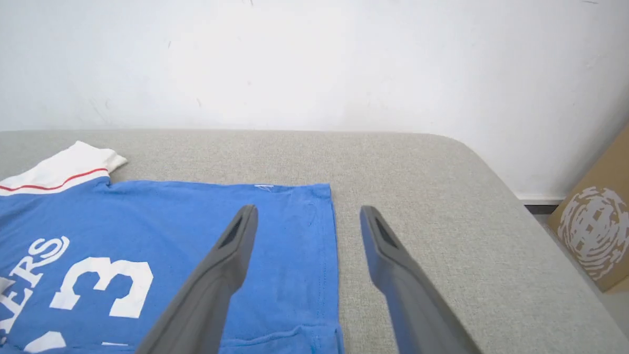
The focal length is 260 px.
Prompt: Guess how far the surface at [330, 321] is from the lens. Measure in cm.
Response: 22

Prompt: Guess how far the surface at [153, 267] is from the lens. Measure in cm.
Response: 25

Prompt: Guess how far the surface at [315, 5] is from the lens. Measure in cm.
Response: 48

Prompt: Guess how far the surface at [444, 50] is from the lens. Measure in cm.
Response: 54

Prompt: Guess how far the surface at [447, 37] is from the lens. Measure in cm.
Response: 52

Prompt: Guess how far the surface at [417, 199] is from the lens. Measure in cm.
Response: 34

